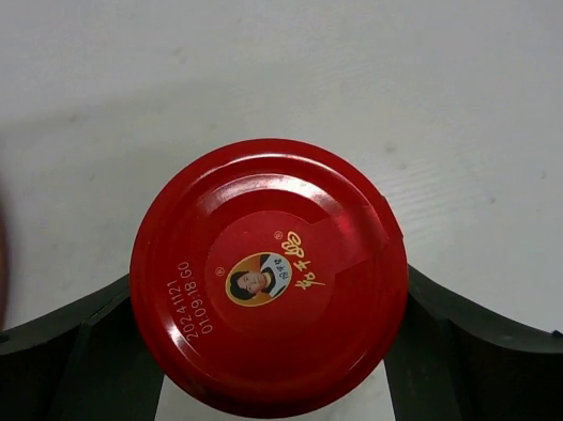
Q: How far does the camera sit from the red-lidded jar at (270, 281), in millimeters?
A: Close to 92 mm.
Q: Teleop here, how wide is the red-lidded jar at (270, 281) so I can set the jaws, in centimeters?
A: Probably around 6 cm.
